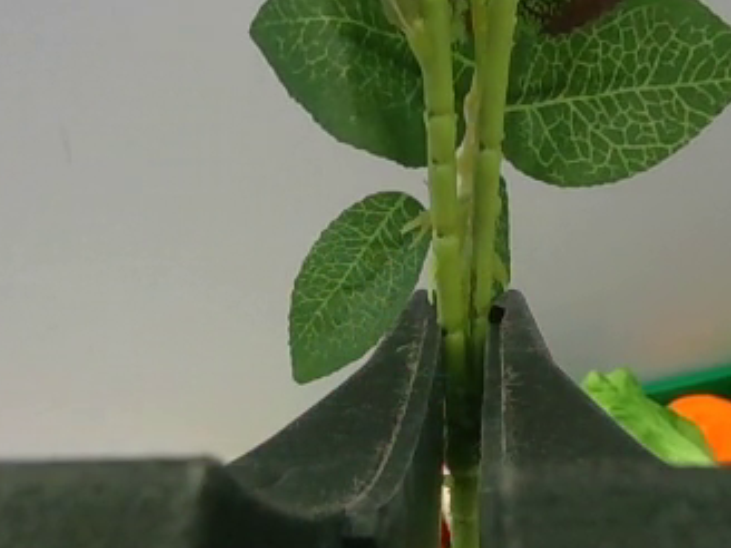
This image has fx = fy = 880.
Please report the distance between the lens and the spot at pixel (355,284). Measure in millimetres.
Estimated at 143 millimetres.
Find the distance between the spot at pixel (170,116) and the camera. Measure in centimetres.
Roughly 52.1 centimetres.
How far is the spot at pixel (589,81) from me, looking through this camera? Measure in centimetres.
I'd say 12.1 centimetres.
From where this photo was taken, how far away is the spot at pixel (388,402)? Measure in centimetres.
About 9.8 centimetres.
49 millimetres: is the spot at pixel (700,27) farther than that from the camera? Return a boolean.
true
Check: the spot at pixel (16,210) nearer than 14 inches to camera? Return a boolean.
false
